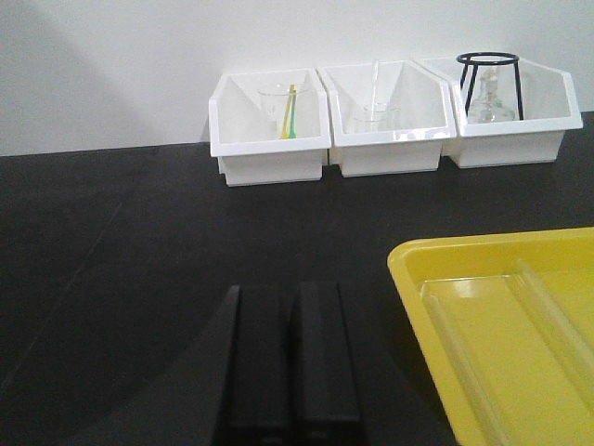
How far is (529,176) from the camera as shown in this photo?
0.591 meters

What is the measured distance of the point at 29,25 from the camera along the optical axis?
0.715 meters

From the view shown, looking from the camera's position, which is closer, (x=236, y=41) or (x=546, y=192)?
(x=546, y=192)

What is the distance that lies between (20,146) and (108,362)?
23.73 inches

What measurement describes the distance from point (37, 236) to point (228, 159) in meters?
0.242

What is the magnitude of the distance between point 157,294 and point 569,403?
12.83 inches

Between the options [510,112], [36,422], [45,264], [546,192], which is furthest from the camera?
[510,112]

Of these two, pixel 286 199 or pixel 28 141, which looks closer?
pixel 286 199

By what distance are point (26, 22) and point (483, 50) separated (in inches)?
28.81

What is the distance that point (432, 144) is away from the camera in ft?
1.955

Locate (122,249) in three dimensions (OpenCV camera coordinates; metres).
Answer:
(-0.178, 0.050, 0.494)

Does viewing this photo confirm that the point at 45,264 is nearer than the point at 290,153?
Yes

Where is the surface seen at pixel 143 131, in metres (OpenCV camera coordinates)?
(-0.252, -0.126, 0.798)

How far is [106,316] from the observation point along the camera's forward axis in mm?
395

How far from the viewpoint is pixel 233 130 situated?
2.172 ft

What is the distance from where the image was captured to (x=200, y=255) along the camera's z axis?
1.546ft

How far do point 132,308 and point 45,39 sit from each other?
0.538 metres

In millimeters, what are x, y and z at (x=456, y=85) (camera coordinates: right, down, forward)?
(218, -152, 595)

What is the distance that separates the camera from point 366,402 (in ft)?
0.242

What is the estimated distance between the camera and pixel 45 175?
0.711m

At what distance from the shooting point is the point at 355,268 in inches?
17.03

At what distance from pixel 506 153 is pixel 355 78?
0.274m

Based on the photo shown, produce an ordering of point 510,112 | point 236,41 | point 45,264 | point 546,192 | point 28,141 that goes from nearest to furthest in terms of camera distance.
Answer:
point 45,264 < point 546,192 < point 510,112 < point 236,41 < point 28,141
